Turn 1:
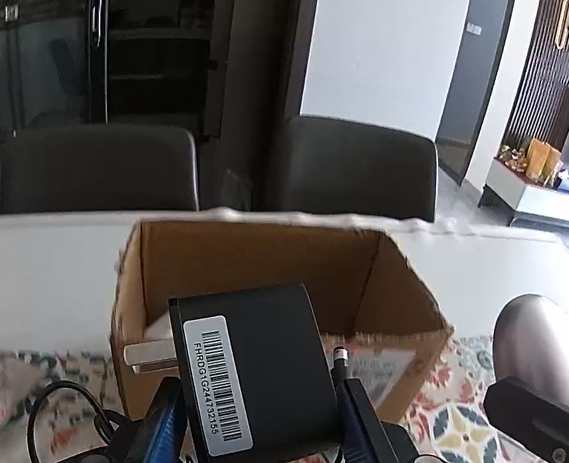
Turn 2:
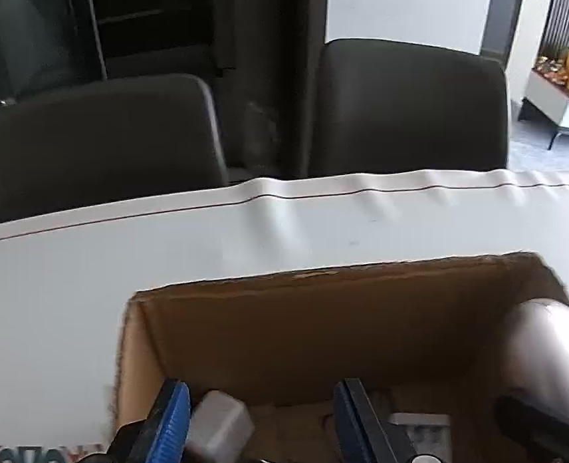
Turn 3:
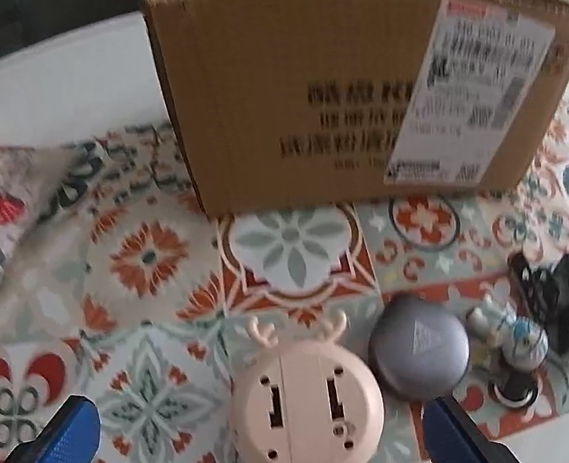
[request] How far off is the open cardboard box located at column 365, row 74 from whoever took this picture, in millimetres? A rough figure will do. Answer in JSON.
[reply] {"value_mm": 191}
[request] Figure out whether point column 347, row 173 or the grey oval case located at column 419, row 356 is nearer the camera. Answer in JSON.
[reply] {"value": "grey oval case located at column 419, row 356"}
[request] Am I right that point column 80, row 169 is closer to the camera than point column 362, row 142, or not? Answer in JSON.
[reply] {"value": false}
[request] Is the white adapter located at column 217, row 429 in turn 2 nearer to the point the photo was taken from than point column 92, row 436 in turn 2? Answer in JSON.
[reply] {"value": true}
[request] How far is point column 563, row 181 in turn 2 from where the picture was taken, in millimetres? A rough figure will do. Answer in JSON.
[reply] {"value_mm": 566}
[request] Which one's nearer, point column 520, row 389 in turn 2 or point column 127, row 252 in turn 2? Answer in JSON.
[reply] {"value": "point column 520, row 389 in turn 2"}
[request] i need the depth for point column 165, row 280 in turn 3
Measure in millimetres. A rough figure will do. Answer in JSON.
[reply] {"value_mm": 246}
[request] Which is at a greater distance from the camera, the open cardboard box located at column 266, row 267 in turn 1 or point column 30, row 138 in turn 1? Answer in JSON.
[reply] {"value": "point column 30, row 138 in turn 1"}
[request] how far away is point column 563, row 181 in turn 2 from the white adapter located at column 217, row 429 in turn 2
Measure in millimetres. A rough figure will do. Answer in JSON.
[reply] {"value_mm": 647}
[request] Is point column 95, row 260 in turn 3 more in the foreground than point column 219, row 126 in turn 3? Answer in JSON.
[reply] {"value": false}
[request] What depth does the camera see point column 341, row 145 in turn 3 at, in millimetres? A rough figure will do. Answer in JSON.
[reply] {"value_mm": 228}
